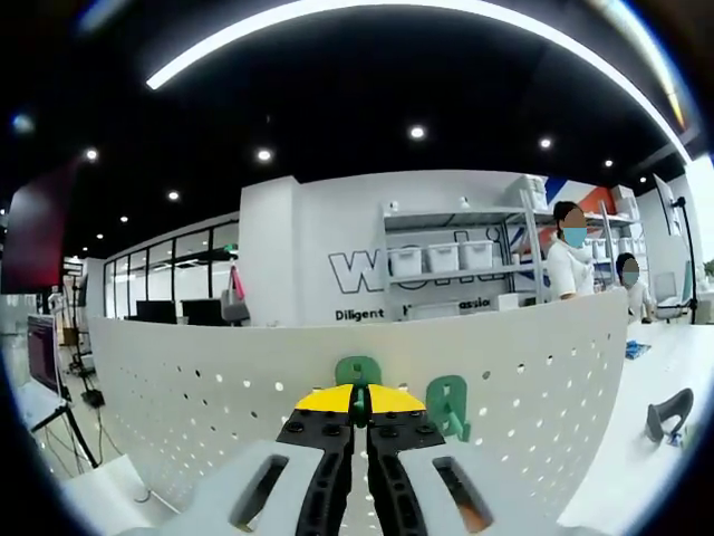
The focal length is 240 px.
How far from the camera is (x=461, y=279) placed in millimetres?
2407

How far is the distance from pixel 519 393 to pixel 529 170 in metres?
3.86

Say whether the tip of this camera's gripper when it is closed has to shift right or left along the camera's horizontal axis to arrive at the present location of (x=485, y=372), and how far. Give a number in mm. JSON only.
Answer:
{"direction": "right", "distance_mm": 64}

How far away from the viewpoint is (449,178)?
258.8 cm

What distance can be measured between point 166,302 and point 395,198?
3.01 m

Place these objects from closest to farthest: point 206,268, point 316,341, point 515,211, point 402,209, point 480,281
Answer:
point 316,341 < point 515,211 < point 480,281 < point 402,209 < point 206,268

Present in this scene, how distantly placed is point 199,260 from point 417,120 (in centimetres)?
387.9

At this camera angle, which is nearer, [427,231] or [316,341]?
[316,341]

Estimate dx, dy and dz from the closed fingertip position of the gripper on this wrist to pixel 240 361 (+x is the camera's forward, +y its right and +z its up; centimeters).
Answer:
(0.9, -9.2, -0.2)

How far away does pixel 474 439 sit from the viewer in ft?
0.38

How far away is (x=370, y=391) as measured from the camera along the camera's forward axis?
10.5cm

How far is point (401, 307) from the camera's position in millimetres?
2454

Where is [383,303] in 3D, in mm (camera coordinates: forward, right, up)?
(2538, 244, -290)

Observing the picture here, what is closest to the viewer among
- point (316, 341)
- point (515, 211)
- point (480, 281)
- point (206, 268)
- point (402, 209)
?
point (316, 341)

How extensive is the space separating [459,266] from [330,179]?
71.89 inches

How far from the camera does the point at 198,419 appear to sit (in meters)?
0.14

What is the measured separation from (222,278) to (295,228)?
5.578 feet

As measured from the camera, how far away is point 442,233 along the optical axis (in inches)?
99.88

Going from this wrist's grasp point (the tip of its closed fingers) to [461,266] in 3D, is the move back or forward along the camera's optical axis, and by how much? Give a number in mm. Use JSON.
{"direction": "forward", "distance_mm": 1850}

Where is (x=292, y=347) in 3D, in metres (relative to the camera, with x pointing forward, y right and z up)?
(0.133, -0.041, -0.043)

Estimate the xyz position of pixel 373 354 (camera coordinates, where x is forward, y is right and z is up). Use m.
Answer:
(0.127, 0.007, -0.044)

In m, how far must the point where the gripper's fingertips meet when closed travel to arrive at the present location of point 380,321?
2.44

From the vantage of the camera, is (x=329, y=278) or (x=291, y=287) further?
(x=329, y=278)

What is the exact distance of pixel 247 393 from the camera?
135mm

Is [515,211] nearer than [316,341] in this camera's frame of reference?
No

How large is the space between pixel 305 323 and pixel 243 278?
0.87m

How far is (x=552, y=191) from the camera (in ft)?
8.03
